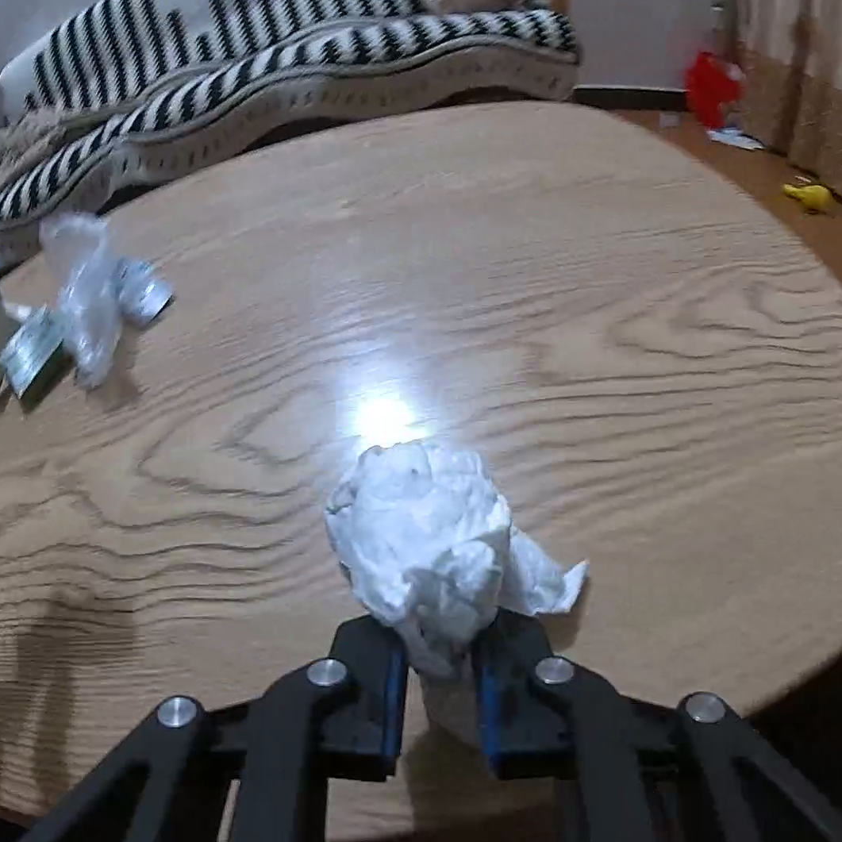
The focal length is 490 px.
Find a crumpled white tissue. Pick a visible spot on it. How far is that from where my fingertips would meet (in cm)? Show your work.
Where the fingertips would meet: pixel (443, 596), depth ≈ 12.9 cm
Crumpled white tissue: pixel (428, 529), depth ≈ 9.4 cm
Forward = object depth − fingertip depth = 9.4 − 12.9 = -3.5 cm
Right of the fingertips ≈ -0.3 cm
Down from the fingertips ≈ -2.3 cm
Distance = √(forward² + right² + down²) = √((-3.5)² + (-0.3)² + (-2.3)²) = 4.2 cm
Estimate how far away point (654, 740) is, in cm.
6.5
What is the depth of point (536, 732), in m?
0.068
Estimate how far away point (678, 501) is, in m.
0.145
